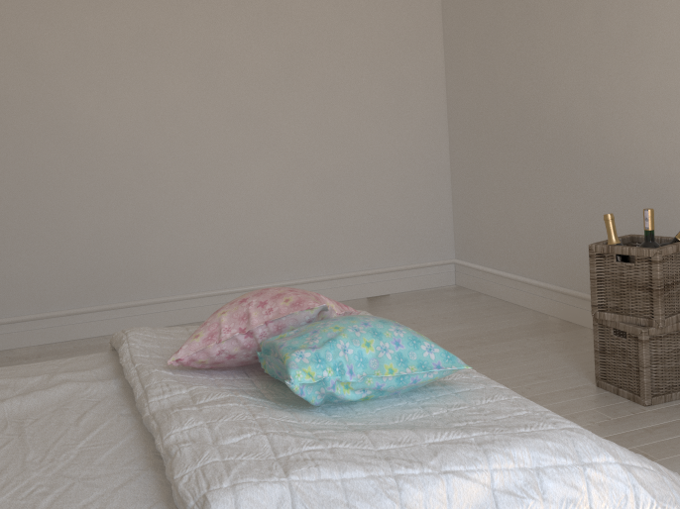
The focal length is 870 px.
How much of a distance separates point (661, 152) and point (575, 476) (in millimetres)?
2383

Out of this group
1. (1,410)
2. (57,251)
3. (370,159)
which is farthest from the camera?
(370,159)

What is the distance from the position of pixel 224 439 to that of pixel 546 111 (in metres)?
3.15

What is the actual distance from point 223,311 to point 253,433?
54 cm

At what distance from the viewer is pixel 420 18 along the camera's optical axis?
498cm

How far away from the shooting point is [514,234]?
15.1ft

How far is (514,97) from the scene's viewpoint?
174 inches

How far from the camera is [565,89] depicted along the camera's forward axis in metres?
4.02

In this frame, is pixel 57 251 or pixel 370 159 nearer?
pixel 57 251

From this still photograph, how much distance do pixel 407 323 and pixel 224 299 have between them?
1034 millimetres

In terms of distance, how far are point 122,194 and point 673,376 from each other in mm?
2798

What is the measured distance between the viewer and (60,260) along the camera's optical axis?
4452 millimetres

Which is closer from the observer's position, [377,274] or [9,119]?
[9,119]

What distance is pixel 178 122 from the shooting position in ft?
15.0

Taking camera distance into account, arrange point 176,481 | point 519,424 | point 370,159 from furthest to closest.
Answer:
point 370,159 > point 519,424 > point 176,481

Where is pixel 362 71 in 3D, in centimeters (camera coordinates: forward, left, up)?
(490, -13, 104)

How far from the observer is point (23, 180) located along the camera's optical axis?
14.2 feet

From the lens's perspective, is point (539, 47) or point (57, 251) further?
point (57, 251)

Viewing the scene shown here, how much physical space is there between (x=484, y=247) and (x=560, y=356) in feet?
4.37

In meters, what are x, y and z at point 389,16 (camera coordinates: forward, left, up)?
(4.91, -0.28, 1.36)

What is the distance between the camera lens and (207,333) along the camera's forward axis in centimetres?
190

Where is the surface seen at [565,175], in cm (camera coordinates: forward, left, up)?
(411, -107, 37)

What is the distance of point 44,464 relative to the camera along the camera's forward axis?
5.09ft
